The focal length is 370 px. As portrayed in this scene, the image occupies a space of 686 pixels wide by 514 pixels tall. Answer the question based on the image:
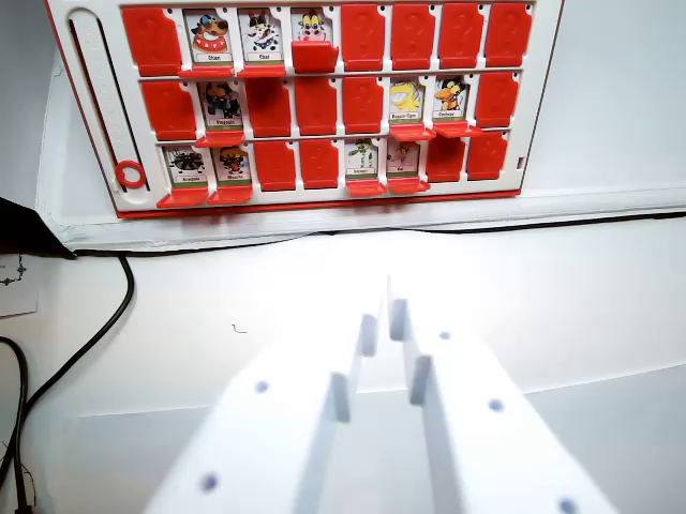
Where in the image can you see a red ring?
(130, 175)

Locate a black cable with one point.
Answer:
(102, 328)

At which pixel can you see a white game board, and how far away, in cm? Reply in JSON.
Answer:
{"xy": [525, 105], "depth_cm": 26.8}

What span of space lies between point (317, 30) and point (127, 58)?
0.388ft

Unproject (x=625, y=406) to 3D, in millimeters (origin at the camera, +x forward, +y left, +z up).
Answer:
(270, -205, -120)

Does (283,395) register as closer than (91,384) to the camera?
Yes

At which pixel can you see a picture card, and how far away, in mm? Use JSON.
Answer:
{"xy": [233, 163], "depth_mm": 274}

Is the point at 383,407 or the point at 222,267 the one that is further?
the point at 222,267

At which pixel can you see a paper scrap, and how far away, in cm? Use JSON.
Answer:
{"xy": [12, 285], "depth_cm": 27.6}

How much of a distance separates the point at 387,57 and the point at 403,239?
13.6cm

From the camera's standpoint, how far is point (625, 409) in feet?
0.883

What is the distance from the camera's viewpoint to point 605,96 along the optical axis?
0.334m

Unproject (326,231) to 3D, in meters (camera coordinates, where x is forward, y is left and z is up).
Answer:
(0.304, 0.015, 0.009)

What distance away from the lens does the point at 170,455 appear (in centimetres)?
24.4

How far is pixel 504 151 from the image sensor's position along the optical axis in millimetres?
283

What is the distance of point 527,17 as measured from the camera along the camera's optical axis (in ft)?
0.792

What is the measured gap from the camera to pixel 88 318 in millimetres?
273

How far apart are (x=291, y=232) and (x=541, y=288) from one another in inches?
8.12

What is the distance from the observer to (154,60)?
230 millimetres

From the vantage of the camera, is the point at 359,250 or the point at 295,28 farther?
the point at 359,250

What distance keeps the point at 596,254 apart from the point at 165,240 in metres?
0.351

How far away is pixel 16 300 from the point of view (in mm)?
272
